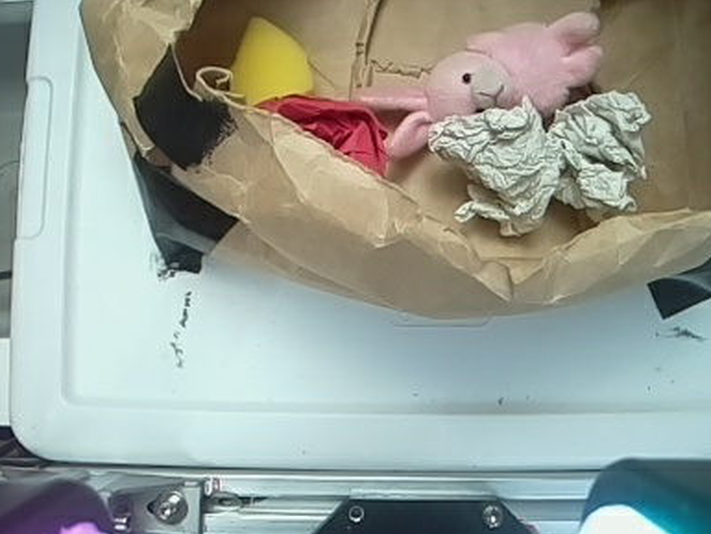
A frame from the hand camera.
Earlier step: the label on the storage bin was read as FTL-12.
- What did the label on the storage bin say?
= FTL-12
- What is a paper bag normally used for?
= Carrying or holding things
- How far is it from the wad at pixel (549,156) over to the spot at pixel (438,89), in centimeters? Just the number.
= 5.8
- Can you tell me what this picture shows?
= An open brown paper bag lies on a white plastic surface, holding a few soft and crumpled items, with parts of a robot gripper along the bottom edge.
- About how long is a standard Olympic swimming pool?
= An Olympic swimming pool is 50 metres long.
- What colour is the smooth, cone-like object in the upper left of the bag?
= It is yellow.
